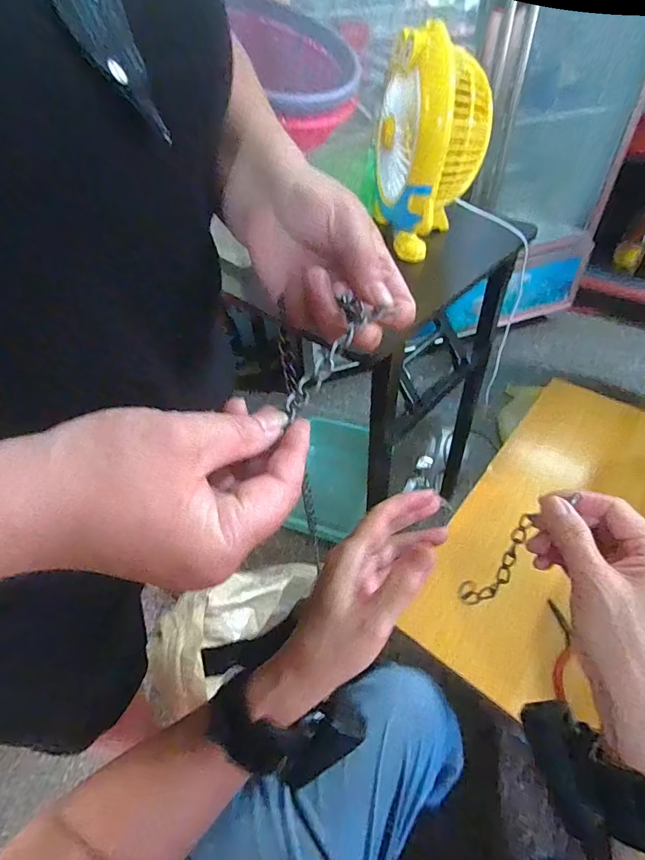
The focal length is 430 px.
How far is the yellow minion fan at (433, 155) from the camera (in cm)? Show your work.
Edge pixels: (447, 28), (398, 260)
Actual size ≈ 35.4 cm
Size in pixels = √((447 - 398)² + (260 - 28)²) = 237 px
Distance from the camera = focal length · actual size / size in pixels = 430 · 35.4 / 237 = 64.2 cm
